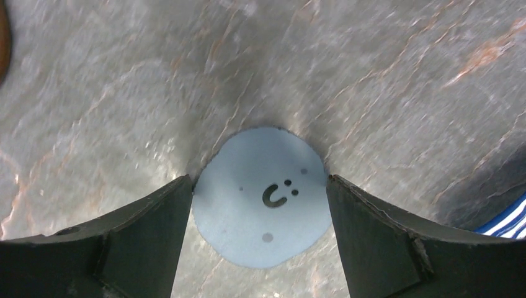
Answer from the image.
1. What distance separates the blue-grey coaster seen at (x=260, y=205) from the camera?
~15.7 centimetres.
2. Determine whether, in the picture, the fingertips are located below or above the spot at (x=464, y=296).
Above.
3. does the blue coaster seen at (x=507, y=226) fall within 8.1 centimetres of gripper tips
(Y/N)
N.
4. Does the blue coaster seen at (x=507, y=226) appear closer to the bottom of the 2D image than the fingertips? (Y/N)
Y.
